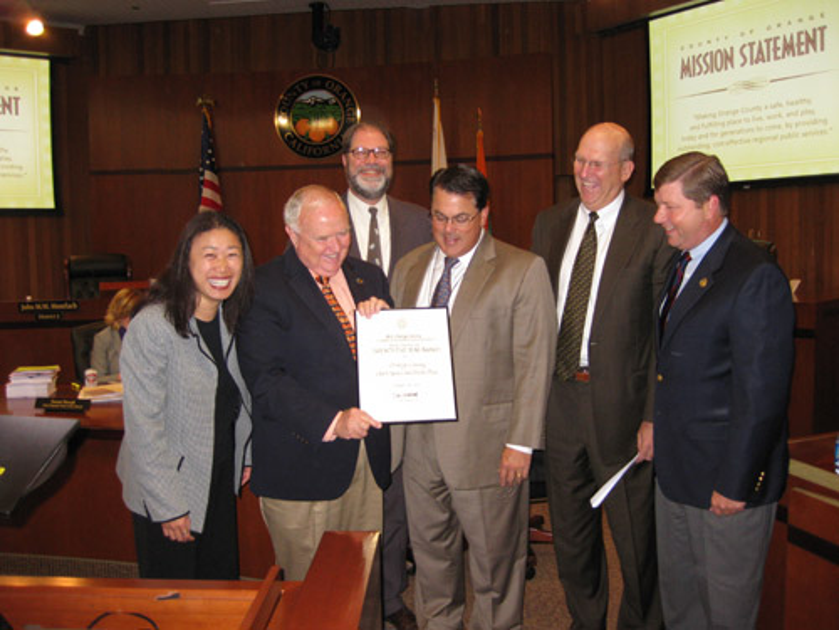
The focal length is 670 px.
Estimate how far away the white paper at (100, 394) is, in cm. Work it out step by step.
Opposite edges: (77, 396), (122, 391)
True size ~ 23.5 cm
Size in the image = sqrt((122 - 77)**2 + (396 - 391)**2) = 45 px
Distance from the camera = focal length * true size / size in the image = 670 * 23.5 / 45 = 349.9 cm
